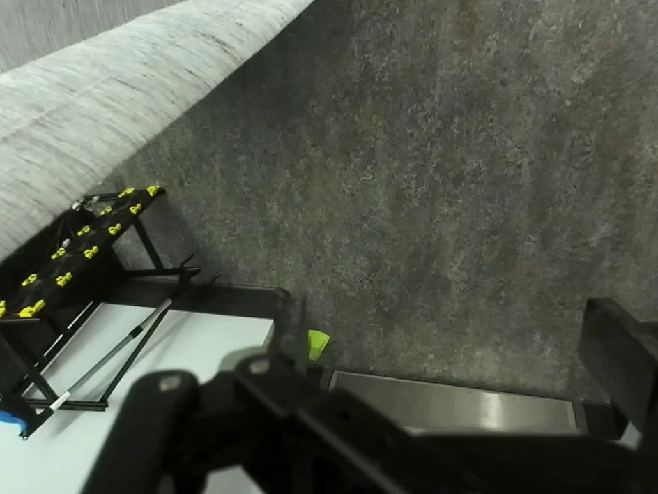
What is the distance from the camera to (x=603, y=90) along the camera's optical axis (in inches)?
52.09

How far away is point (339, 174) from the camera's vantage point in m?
1.664

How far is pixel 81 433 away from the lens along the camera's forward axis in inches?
58.03

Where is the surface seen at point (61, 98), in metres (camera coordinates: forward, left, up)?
(0.228, 0.117, 0.065)

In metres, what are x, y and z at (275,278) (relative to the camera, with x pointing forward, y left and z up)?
(2.012, 0.208, -0.122)

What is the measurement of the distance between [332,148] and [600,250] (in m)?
0.905

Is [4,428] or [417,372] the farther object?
[417,372]

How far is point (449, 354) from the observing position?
2.018m

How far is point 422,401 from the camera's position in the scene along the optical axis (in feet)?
6.742

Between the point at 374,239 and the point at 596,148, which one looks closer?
the point at 596,148

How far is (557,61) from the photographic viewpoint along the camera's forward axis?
1310 mm

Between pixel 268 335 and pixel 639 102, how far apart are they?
1.296 m

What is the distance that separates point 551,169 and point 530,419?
99.5 cm

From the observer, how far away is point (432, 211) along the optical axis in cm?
166.2

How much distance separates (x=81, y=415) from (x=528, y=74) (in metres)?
1.586

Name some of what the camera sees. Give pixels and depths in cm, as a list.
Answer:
- curtain (77, 114): 22.4 cm

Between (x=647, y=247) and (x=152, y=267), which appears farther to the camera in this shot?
(x=152, y=267)

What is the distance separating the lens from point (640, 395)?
0.415 feet
